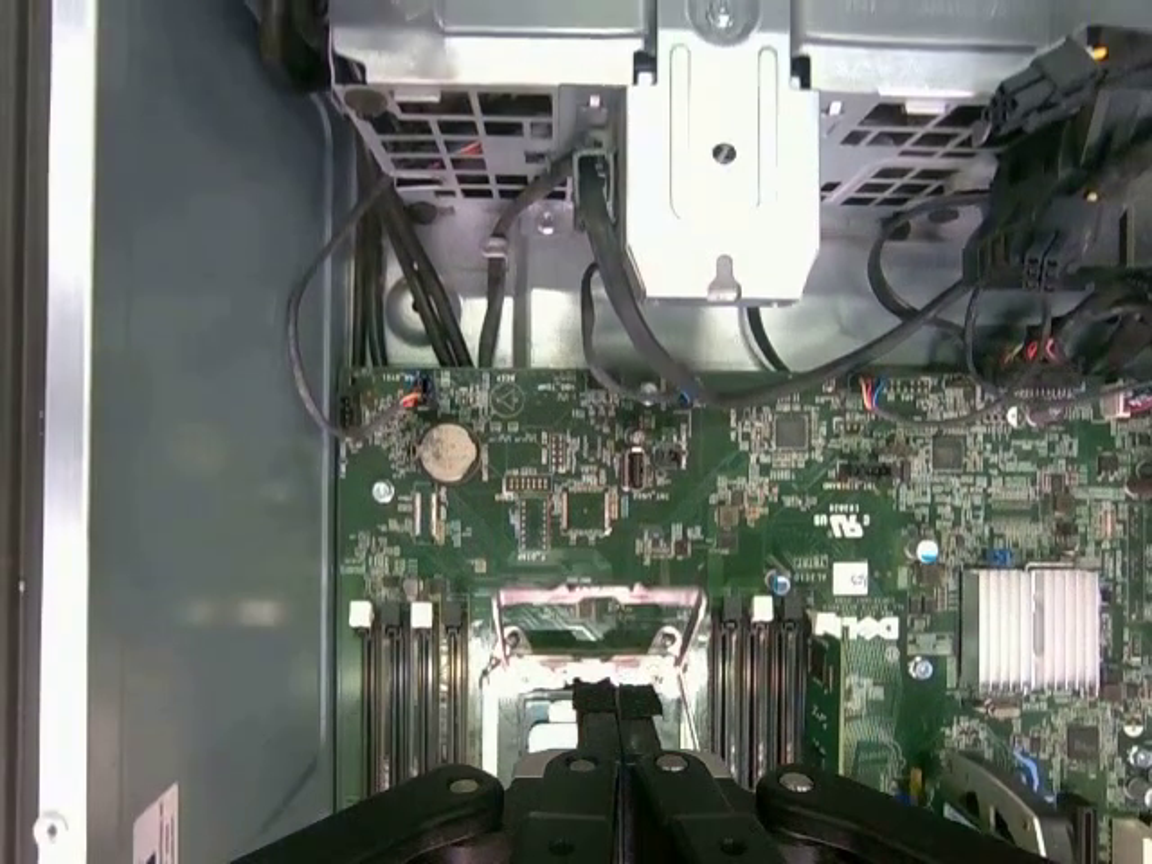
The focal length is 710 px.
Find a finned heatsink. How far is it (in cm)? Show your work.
Position in the image: (1030, 620)
Endpoints: (963, 631), (1098, 629)
Size in the image = sqrt((1098 - 963)^2 + (631 - 629)^2) = 135 px
Actual size ≈ 4.7 cm
Distance = focal length * actual size / size in the image = 710 * 4.7 / 135 = 24.7 cm
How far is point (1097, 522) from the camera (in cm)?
26.1
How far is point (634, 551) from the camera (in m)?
0.258
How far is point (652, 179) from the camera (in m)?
0.175
